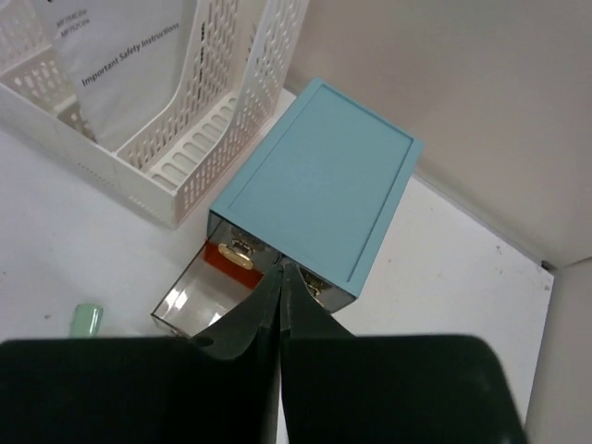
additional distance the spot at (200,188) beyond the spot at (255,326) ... 38.8 centimetres
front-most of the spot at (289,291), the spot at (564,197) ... the spot at (289,291)
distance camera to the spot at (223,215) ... 33.8 centimetres
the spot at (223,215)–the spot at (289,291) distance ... 24.0 centimetres
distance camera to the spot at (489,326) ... 53.4 centimetres
